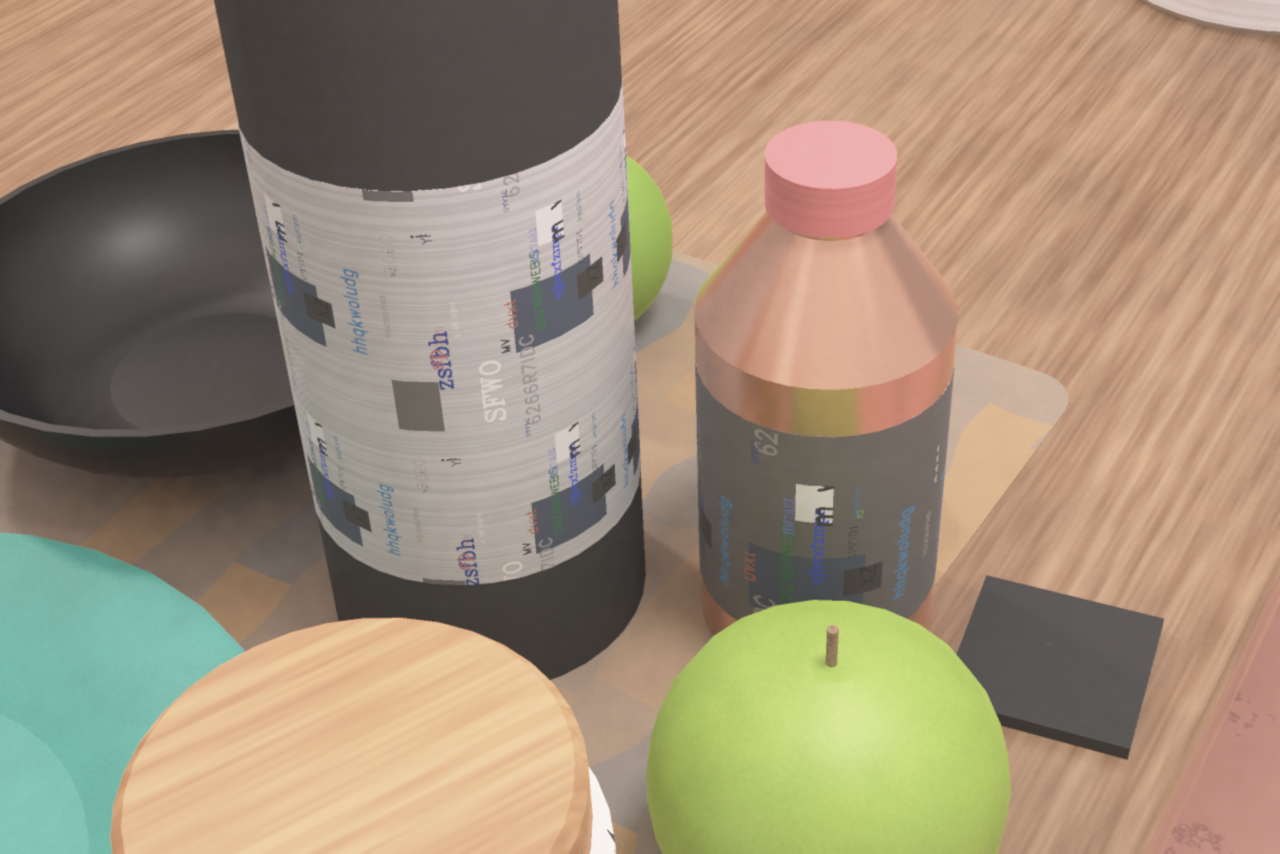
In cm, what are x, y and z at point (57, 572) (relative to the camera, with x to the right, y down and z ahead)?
(-16.1, 4.0, 50.0)

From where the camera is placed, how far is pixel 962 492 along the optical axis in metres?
0.53

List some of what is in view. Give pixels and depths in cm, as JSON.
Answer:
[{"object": "bottle", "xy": [823, 391], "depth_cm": 41.6}, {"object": "tile", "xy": [1061, 664], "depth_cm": 47.5}]

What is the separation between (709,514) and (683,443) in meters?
0.09

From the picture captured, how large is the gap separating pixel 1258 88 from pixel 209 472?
43.8 cm

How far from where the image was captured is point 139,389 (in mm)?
581

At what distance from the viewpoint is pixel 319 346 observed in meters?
0.42

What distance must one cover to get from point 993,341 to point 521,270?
9.35 inches

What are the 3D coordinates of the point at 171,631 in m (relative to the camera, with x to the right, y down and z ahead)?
(-0.124, 0.054, 0.481)

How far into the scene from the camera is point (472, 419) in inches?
16.58

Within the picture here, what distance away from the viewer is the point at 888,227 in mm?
419

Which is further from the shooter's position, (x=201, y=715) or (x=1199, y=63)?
(x=1199, y=63)

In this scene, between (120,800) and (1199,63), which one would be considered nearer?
(120,800)

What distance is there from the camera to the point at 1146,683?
18.44 inches

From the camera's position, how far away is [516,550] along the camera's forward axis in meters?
0.45

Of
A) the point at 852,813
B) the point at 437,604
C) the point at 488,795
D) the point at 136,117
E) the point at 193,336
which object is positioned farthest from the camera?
the point at 136,117

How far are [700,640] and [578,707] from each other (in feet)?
0.13

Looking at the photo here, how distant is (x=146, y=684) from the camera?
1.542 feet
